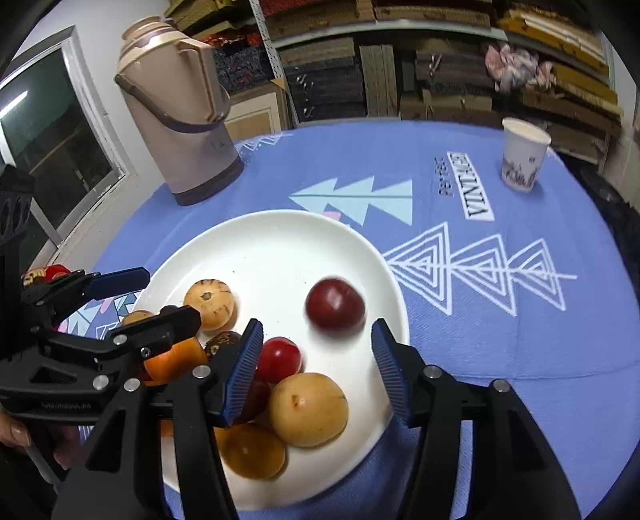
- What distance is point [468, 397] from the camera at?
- 2.4 inches
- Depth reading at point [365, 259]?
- 7.1 inches
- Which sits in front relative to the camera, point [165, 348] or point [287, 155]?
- Point [165, 348]
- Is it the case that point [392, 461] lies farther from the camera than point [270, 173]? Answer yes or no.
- No
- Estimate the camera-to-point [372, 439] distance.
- 3.9 inches
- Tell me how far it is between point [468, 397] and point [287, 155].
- 17.5 inches
